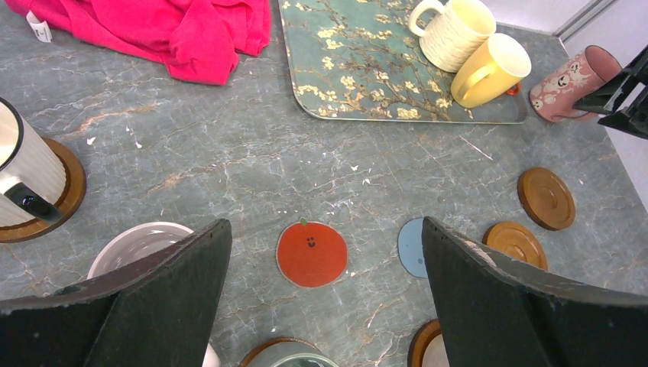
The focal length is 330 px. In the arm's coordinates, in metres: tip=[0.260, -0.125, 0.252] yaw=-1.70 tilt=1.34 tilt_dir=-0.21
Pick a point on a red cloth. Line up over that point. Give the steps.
Red cloth: pixel (183, 34)
Where the gripper would land: (259, 293)
Gap right in the picture ≈ -0.122 m
Gap up in the picture ≈ 0.290 m
Picture right, in the arm's axes = (cos(yaw), sin(yaw)) = (cos(-1.70), sin(-1.70)) = (-0.129, -0.992)
Picture up, in the arm's axes = (-sin(yaw), cos(yaw)) = (0.992, -0.129)
Move = gap right × picture right + gap up × picture up = -0.122 × (-0.129, -0.992) + 0.290 × (0.992, -0.129) = (0.303, 0.084) m
Target = tip + move = (0.260, -0.125) + (0.303, 0.084) = (0.563, -0.041) m
Distance to move = √(0.303² + 0.084²) = 0.314 m
Lined up already (within 0.02 m)? 0.314 ≥ 0.02, so no
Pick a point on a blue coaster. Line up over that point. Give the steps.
Blue coaster: pixel (410, 244)
Where the gripper would land: (259, 293)
Gap right in the picture ≈ 0.193 m
Gap up in the picture ≈ 0.067 m
Picture right, in the arm's axes = (cos(yaw), sin(yaw)) = (cos(-1.70), sin(-1.70)) = (-0.129, -0.992)
Picture up, in the arm's axes = (-sin(yaw), cos(yaw)) = (0.992, -0.129)
Move = gap right × picture right + gap up × picture up = 0.193 × (-0.129, -0.992) + 0.067 × (0.992, -0.129) = (0.042, -0.200) m
Target = tip + move = (0.260, -0.125) + (0.042, -0.200) = (0.302, -0.325) m
Distance to move = √(0.042² + (-0.200)²) = 0.204 m
Lined up already (within 0.02 m)? 0.204 ≥ 0.02, so no
